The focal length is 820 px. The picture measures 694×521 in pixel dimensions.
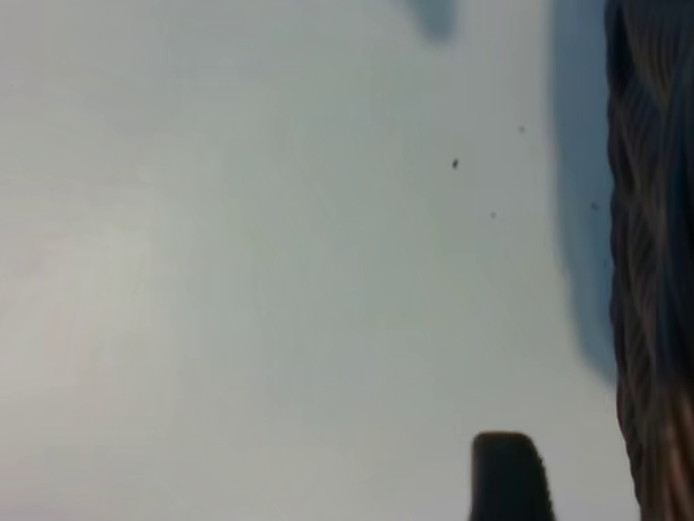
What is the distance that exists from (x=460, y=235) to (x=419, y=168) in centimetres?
2.3

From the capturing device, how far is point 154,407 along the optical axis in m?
0.24

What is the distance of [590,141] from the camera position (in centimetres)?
21.8

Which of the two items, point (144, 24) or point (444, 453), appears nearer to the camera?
point (144, 24)

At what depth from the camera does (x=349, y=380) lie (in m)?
0.24

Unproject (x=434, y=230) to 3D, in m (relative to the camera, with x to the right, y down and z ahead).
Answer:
(0.024, -0.008, 0.225)

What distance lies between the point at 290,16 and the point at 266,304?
80mm

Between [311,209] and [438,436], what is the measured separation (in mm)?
84

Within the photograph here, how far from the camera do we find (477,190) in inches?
8.71

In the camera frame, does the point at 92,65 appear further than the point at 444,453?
No

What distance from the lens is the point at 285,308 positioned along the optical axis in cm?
23.1

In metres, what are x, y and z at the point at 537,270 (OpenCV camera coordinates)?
(0.054, 0.003, 0.233)

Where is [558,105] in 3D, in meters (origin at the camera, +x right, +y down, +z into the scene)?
(0.056, -0.041, 0.213)

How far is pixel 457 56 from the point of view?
0.20 meters

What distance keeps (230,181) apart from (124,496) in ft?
0.35

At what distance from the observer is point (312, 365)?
0.787 feet

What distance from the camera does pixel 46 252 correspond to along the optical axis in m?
0.22

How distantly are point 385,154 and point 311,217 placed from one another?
0.087 ft

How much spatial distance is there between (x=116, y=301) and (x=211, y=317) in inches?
1.03

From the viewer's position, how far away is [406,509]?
265 mm
